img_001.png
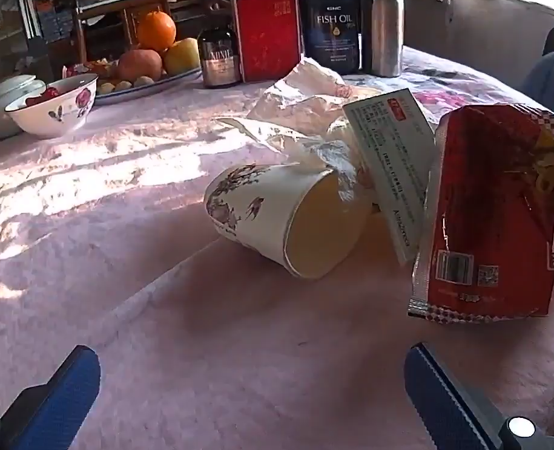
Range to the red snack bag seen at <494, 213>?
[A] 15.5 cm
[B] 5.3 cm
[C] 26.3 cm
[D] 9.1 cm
A

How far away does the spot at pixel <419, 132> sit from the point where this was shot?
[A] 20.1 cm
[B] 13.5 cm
A

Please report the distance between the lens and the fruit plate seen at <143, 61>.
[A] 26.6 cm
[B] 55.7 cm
B

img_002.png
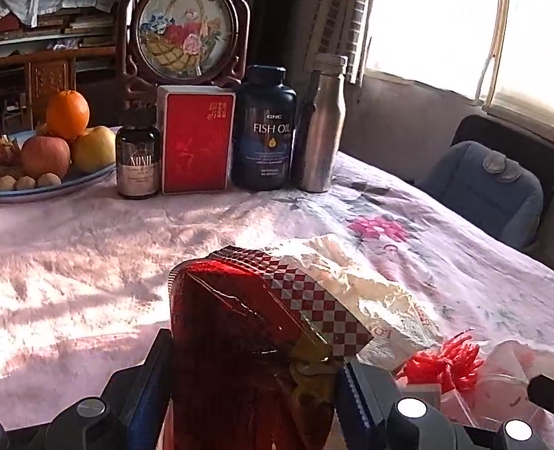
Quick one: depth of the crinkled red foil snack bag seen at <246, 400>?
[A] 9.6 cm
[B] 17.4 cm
A

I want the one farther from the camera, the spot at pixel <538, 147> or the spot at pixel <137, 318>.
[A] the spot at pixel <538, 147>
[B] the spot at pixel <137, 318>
A

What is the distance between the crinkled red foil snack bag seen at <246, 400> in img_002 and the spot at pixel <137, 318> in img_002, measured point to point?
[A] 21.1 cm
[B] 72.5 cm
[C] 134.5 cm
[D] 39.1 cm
A

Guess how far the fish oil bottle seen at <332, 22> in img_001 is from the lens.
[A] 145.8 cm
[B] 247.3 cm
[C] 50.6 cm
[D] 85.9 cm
C

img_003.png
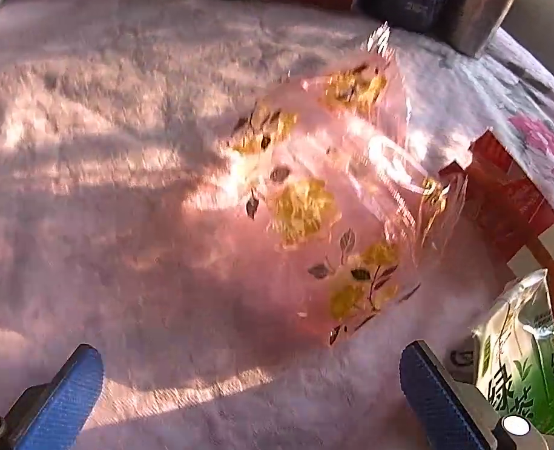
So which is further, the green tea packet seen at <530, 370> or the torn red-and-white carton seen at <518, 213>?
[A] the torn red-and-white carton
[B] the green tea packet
A

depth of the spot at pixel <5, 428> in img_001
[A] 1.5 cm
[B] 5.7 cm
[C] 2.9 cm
B

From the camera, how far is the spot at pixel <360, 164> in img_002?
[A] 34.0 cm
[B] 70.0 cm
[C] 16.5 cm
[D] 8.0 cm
B

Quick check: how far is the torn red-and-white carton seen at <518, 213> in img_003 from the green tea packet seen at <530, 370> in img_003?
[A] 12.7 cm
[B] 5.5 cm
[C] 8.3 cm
C

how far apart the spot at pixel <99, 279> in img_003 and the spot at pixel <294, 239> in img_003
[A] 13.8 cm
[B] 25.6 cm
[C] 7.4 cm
C

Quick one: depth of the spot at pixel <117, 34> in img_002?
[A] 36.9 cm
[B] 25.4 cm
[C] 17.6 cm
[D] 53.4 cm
D

